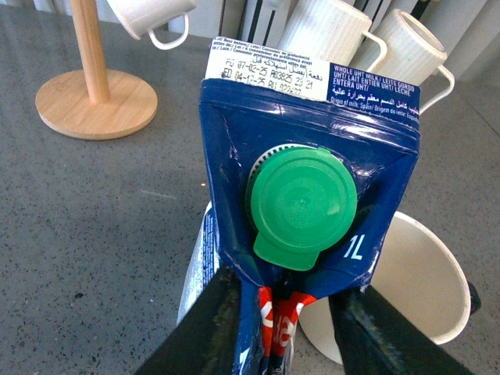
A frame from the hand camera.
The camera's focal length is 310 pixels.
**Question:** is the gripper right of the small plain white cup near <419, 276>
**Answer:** No

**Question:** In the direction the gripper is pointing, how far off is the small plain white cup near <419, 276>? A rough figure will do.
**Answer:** 9 cm

